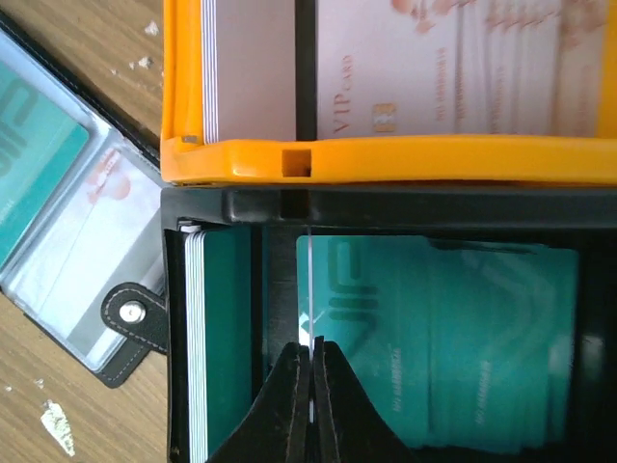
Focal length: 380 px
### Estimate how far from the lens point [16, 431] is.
19.0 cm, roughly.

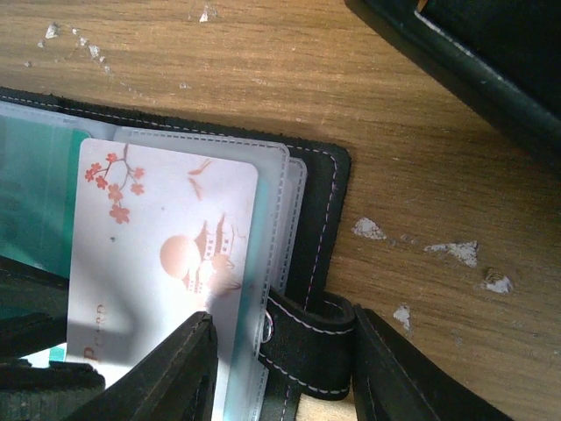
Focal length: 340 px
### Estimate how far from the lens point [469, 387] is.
9.1 cm, roughly.

